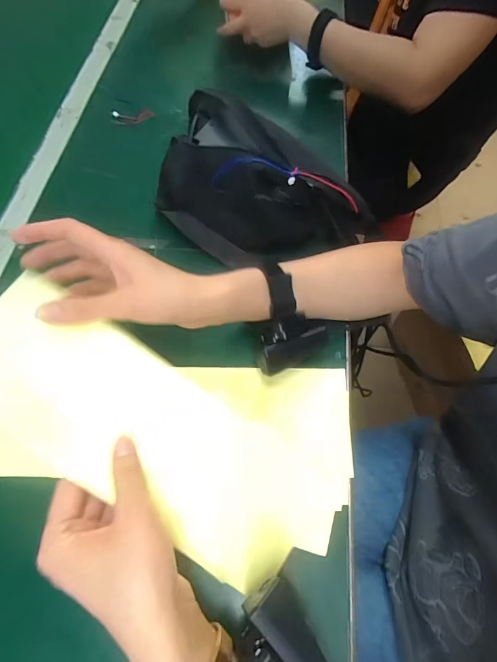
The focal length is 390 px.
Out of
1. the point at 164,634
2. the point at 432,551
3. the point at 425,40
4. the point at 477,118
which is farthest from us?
the point at 477,118

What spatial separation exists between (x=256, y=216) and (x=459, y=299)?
0.760 ft

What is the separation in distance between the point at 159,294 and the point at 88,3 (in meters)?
1.629

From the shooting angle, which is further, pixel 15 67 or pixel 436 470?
pixel 15 67

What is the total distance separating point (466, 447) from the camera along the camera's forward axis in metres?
0.403

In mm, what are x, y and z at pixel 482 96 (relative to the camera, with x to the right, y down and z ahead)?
(435, -432, 689)

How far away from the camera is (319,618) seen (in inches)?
11.66

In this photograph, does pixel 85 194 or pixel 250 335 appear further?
pixel 85 194

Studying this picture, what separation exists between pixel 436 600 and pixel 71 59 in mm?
1942

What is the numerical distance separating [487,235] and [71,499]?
374 millimetres

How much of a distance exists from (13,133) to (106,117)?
4.503ft

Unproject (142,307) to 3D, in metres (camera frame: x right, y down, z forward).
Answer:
(-0.083, -0.019, 0.324)

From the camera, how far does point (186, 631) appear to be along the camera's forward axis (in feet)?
0.778

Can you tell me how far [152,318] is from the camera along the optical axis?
0.330m

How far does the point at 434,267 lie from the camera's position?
0.360m

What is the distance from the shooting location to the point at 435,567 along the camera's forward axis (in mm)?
382

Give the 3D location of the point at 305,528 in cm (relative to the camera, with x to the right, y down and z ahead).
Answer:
(5.1, 16.8, 32.8)

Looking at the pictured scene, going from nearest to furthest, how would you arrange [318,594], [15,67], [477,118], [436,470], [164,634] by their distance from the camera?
[164,634] → [318,594] → [436,470] → [477,118] → [15,67]

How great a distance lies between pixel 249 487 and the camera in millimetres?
334

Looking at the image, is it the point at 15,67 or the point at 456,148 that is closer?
the point at 456,148

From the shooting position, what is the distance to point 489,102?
0.710 metres

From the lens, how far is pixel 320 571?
0.314 metres

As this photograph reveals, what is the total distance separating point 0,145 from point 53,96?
0.292 meters
